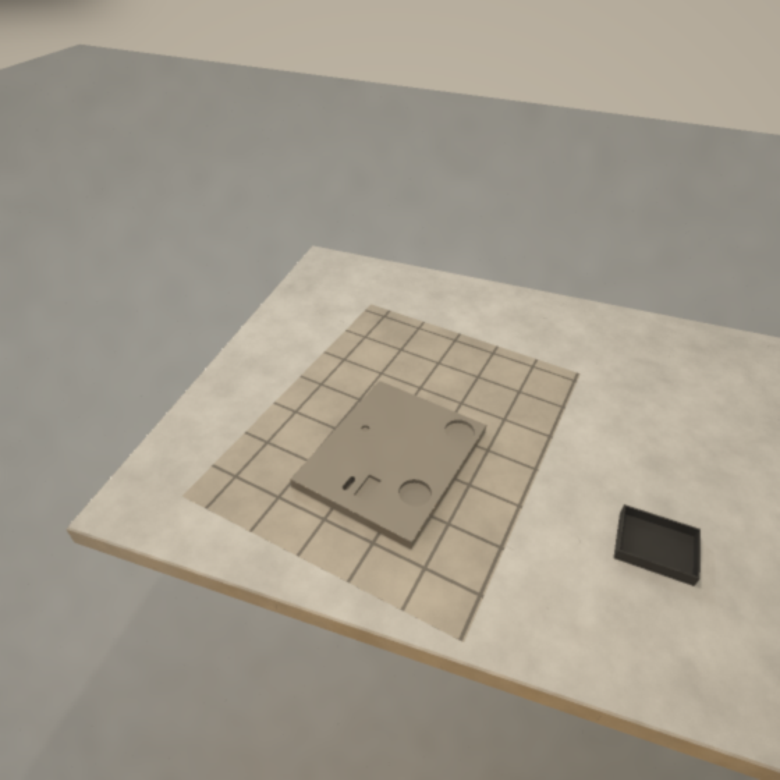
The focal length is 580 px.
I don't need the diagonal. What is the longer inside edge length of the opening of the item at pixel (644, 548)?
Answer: 2.9 in
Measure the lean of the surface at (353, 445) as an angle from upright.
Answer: 90°
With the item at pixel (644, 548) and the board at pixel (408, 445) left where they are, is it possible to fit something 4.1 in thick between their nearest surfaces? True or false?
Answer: true
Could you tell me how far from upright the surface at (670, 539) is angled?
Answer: 90°
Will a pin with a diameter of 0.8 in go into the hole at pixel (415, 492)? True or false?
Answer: true
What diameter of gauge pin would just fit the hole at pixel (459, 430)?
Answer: 1.4 in
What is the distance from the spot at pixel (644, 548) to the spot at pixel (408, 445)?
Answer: 10.8 in
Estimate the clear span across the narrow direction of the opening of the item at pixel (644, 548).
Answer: 2.3 in
